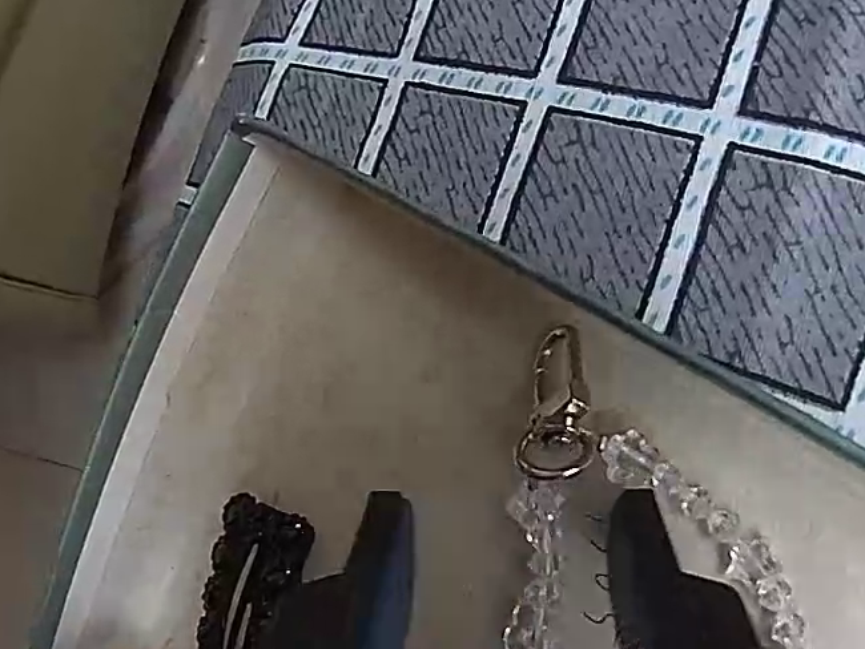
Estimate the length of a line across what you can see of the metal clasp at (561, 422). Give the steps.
Actual span ≈ 2.4 cm
Opposite edges: (550, 479), (578, 343)
Span in pixels = √((578 − 550)² + (479 − 343)²) = 139 px
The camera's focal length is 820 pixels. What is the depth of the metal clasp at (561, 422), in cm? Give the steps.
Distance = focal length × actual span / span in pixels = 820 × 2.4 / 139 = 14.2 cm
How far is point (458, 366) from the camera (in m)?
0.155
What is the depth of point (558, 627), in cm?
13.4
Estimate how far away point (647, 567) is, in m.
0.102
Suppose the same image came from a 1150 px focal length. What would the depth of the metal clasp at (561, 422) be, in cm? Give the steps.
Distance = focal length × actual span / span in pixels = 1150 × 2.4 / 139 = 19.9 cm
